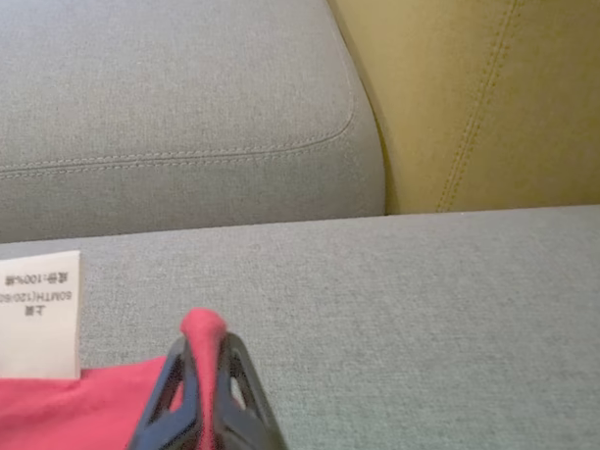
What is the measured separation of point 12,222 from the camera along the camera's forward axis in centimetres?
37.6

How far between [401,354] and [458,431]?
0.113 feet

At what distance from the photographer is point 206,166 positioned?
1.275 feet

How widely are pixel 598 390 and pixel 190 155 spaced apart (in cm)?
30.0

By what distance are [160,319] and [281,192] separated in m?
0.22

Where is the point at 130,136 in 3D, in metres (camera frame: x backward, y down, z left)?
(-0.389, -0.072, 0.136)

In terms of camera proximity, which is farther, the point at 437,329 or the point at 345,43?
the point at 345,43

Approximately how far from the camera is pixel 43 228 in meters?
0.38

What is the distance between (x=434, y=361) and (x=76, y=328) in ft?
0.47

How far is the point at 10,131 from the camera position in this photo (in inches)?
15.24

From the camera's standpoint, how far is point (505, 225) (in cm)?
25.9

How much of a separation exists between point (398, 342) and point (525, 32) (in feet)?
0.68

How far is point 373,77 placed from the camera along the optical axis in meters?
0.46

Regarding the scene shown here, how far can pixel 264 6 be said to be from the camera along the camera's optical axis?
55.4cm

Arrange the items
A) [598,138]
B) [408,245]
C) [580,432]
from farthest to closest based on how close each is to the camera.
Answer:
[598,138], [408,245], [580,432]

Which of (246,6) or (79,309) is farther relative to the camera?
(246,6)

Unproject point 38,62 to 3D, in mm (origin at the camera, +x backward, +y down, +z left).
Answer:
(-460, -161, 252)

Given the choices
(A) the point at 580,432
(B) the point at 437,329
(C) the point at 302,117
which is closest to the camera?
(A) the point at 580,432

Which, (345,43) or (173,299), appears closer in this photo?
(173,299)

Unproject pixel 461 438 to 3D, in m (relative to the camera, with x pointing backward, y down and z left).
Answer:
(-0.161, 0.070, -0.053)

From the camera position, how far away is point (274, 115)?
41.3 cm

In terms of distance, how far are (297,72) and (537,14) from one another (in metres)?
0.20

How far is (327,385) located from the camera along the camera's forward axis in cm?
17.5
